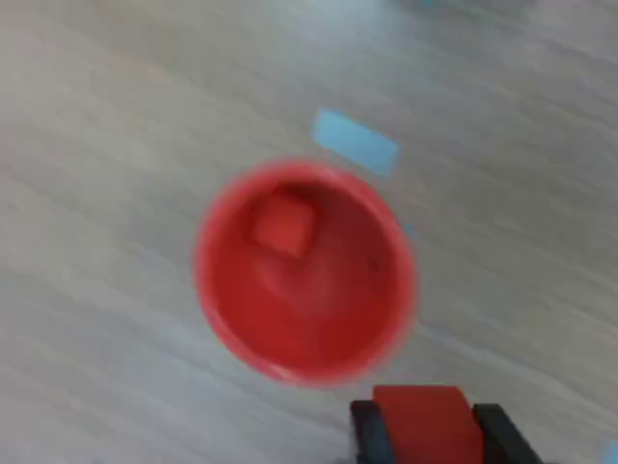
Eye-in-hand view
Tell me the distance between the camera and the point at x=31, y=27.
Maybe 32.5 centimeters.
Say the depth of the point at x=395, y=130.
Estimated at 30.5 centimeters.
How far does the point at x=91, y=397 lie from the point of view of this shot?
Close to 36.8 centimeters.
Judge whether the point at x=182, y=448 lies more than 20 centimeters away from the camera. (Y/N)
Y
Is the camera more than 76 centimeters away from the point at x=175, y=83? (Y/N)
N
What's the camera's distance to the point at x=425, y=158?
The depth is 30.5 centimeters.
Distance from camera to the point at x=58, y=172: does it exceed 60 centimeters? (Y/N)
N
